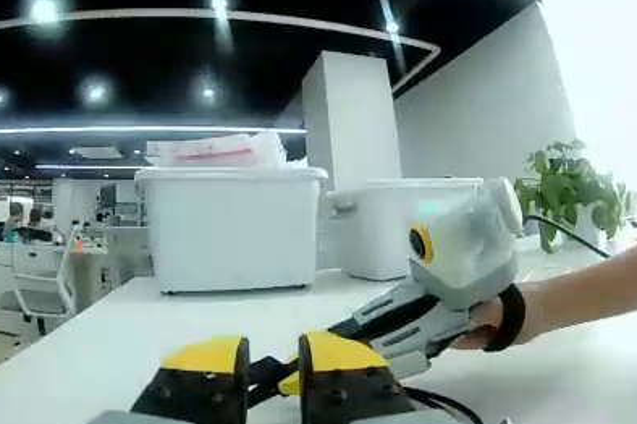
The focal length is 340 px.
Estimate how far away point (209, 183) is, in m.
0.722
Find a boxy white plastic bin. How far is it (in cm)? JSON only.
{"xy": [228, 228], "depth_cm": 73.1}
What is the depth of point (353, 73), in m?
3.270
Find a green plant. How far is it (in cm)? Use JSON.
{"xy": [563, 183], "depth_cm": 70.0}
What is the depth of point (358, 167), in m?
3.048
